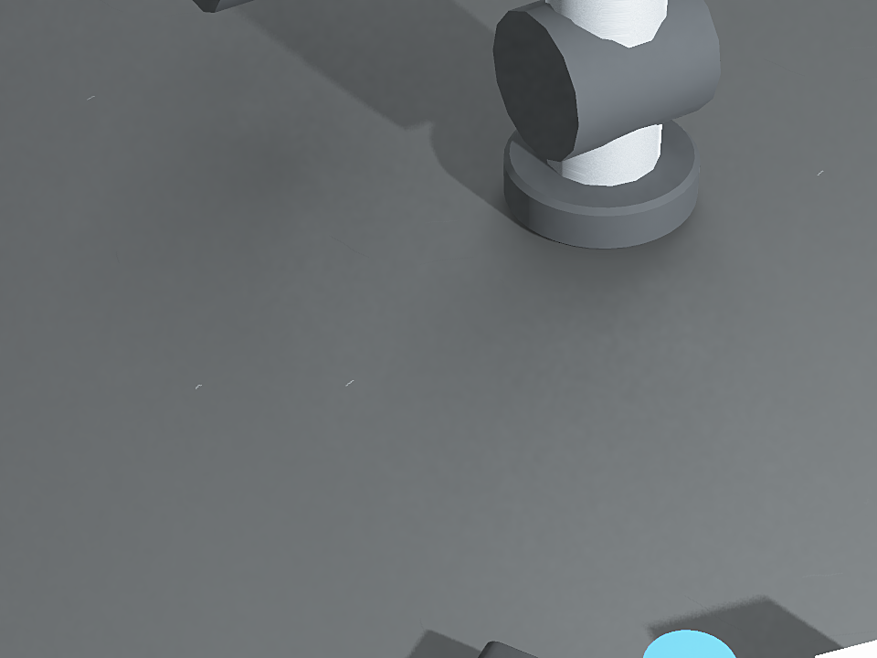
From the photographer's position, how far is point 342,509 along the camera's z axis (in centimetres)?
102.3

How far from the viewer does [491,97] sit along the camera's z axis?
133.7 centimetres

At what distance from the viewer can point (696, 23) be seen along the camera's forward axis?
1.142 m

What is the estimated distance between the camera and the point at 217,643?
95.2cm

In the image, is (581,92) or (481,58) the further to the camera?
(481,58)

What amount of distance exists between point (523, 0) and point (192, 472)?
567 millimetres

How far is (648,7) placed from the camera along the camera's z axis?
3.650ft

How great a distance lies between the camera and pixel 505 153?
1.227 meters

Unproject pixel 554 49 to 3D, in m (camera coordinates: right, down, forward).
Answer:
(0.072, -0.173, 1.112)

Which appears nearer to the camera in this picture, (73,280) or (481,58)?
(73,280)

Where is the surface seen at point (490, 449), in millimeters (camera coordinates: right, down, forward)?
(31, 71, 1057)

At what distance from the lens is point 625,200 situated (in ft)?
3.866

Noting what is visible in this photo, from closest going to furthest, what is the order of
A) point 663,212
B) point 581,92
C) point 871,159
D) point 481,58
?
point 581,92 → point 663,212 → point 871,159 → point 481,58

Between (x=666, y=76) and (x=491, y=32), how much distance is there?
29.5cm

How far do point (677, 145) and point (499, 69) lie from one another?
136 millimetres

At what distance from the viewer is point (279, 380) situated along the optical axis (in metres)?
1.107

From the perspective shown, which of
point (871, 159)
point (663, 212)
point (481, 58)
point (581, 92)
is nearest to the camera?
point (581, 92)

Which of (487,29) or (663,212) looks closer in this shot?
(663,212)

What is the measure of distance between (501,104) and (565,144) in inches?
7.64

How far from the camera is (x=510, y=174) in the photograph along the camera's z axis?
1209 millimetres

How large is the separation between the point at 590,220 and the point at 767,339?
0.142 m

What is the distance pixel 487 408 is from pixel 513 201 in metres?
0.189

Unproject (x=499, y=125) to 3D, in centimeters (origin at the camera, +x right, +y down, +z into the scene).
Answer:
(4.4, -14.9, 130.8)
